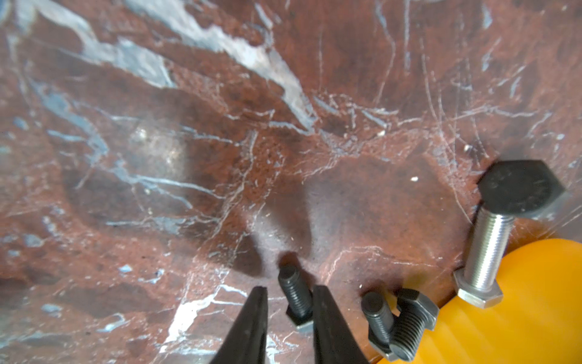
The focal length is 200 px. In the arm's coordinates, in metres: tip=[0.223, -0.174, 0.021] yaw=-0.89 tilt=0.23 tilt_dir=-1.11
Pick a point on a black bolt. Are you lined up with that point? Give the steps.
Black bolt: pixel (296, 296)
Where the gripper would land: (288, 291)
Gap right in the image ≈ 0.003 m
Gap up in the image ≈ -0.003 m
Image right, in the arm's axes = (cos(yaw), sin(yaw)) = (cos(-0.89), sin(-0.89)) = (0.629, -0.777)
Image up, in the arm's axes = (-sin(yaw), cos(yaw)) = (0.777, 0.629)
Move = gap right * image right + gap up * image up = 0.003 * (0.629, -0.777) + (-0.003) * (0.777, 0.629) = (0.000, -0.004) m
Target = tip + move = (0.223, -0.174) + (0.000, -0.004) = (0.223, -0.178) m
Length of the move = sqrt(0.000^2 + (-0.004)^2) = 0.004 m
Lined up (within 0.02 m)? 0.004 < 0.02, so yes
